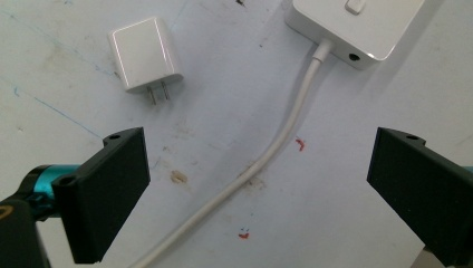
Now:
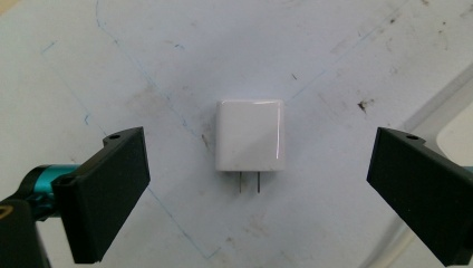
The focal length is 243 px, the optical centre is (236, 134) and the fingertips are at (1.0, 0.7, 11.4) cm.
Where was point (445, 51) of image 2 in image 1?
out of view
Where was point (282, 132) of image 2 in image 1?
[165, 40]
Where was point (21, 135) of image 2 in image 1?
out of view
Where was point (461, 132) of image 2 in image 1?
out of view
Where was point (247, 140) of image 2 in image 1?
[140, 58]
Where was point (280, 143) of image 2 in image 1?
[165, 49]
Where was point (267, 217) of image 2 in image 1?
[188, 121]
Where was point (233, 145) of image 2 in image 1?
[129, 66]
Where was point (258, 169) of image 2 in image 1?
[155, 78]
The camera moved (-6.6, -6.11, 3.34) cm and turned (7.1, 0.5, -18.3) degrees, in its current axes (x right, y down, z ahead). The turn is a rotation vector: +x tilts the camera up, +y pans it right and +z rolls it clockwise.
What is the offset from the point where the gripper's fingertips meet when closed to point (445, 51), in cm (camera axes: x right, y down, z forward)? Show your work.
Match in image 1: out of view, so can't triangulate
Depth by eye: about 19.4 cm
Right of the camera: about 16.9 cm
Down from the camera: about -6.6 cm
Offset = (right, down, depth) - fingertips = (16.9, -6.6, 19.4) - (1.0, 0.7, 11.4) = (15.9, -7.3, 8.0) cm
Is that point where the fingertips would close? no
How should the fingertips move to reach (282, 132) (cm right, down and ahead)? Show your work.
Match in image 1: (165, 40)
Lens distortion: small
With the camera's turn undone = (165, 40) rotated by (-7.1, -0.5, 18.3) degrees = (193, 56)
Disparity in x = 193 - 282 = -89 px
Pixels from centre = 193 - 236 = -43 px
Depth = (focal length * move right - pixels from centre * move ahead) / disparity = (243 * (-6.6) - (-43) * 3.34) / (-89) = (-1603.8 - (-143.62)) / (-89) = -1460.18 / (-89) = 16.4 cm
Right of the camera = (x - centre x) * depth / focal length = (282 - 236) * 16.4 / 243 = 3.1 cm
Down from the camera = (y - centre y) * depth / focal length = (132 - 134) * 16.4 / 243 = -0.1 cm
Offset = (right, down, depth) - fingertips = (3.1, -0.1, 16.4) - (1.0, 0.7, 11.4) = (2.1, -0.8, 5.0) cm
Is that point where the fingertips would close? no
